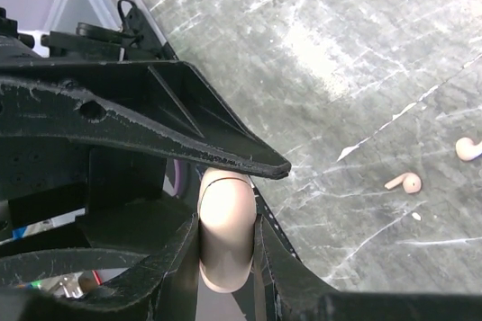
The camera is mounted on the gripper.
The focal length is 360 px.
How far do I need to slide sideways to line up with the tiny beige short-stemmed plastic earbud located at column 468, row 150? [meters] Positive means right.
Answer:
0.186
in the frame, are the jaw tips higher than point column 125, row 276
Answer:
yes
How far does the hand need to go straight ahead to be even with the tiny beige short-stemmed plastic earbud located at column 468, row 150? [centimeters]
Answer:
11.8
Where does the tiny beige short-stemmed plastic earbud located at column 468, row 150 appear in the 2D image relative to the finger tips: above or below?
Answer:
above
